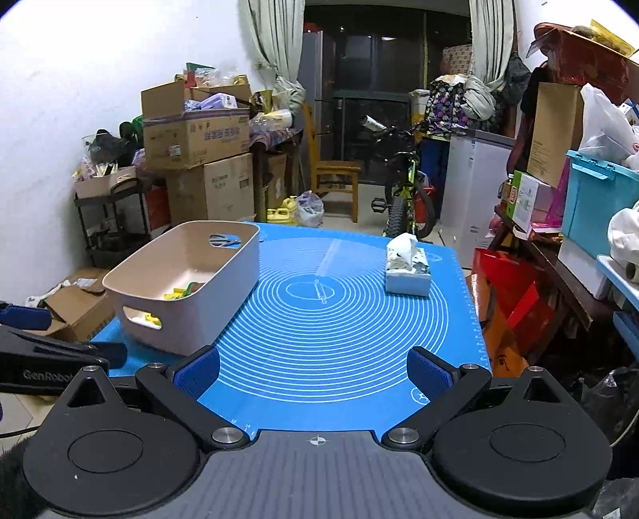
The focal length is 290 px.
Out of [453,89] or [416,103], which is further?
[416,103]

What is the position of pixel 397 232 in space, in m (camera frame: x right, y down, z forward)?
(0.288, -0.177, 1.047)

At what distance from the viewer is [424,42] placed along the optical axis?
2.36 meters

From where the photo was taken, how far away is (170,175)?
1181mm

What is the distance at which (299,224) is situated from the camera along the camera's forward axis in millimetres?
2112

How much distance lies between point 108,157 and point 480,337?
5.048 ft

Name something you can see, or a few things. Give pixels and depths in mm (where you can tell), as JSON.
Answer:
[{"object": "blue mat", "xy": [340, 319], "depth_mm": 531}, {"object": "wooden chair", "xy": [336, 176]}, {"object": "bicycle", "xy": [403, 200], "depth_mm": 1153}, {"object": "tissue box", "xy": [407, 276], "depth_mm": 580}, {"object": "beige bin", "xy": [240, 260], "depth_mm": 498}]

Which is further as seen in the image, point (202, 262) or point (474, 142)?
point (474, 142)

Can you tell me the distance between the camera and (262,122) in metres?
1.52

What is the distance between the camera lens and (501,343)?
78.3 centimetres

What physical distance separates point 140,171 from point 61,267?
0.61 m

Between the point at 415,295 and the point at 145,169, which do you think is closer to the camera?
the point at 415,295

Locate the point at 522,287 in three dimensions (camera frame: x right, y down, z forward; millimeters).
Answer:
(846, 26, 1030)

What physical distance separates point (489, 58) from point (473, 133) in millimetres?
855

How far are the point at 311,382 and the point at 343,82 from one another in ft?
11.03

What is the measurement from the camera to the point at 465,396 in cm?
7.2

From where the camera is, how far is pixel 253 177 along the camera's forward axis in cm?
154.8

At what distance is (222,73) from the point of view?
1640 millimetres
